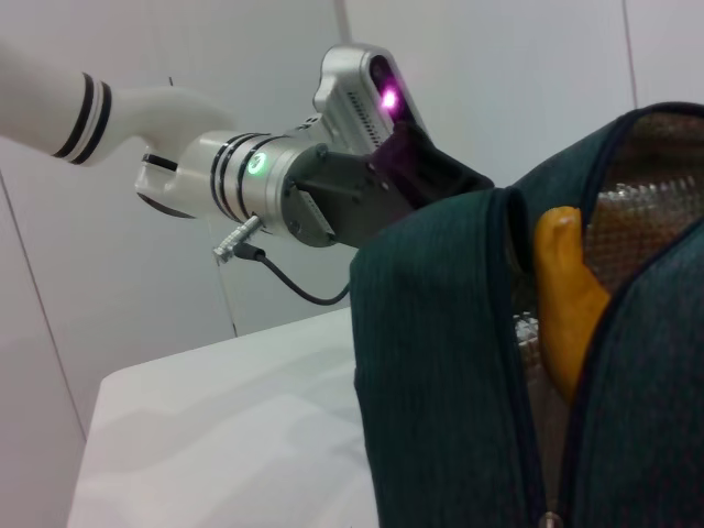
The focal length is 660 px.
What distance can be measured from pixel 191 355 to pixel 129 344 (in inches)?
30.81

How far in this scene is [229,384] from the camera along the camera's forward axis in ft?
2.030

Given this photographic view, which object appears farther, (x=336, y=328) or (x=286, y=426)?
(x=336, y=328)

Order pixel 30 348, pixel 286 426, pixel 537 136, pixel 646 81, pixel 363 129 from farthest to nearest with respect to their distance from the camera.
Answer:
pixel 30 348 → pixel 537 136 → pixel 646 81 → pixel 286 426 → pixel 363 129

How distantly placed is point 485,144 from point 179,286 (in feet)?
2.553

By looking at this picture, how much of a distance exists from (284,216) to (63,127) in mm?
178

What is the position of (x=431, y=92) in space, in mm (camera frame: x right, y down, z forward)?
(117, -282, 1087)

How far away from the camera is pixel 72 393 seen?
1423mm

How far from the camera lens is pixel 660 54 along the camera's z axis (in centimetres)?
62.7

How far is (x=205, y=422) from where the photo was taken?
54.3 centimetres

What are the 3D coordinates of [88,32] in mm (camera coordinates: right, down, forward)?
(-538, -464, 1335)

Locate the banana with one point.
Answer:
(565, 297)

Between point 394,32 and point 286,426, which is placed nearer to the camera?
point 286,426

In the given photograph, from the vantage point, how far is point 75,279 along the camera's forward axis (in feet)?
4.553

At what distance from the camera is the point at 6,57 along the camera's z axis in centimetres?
38.6

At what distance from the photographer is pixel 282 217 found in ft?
1.105

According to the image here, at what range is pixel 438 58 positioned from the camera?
103.8 cm

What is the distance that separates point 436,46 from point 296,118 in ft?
1.545
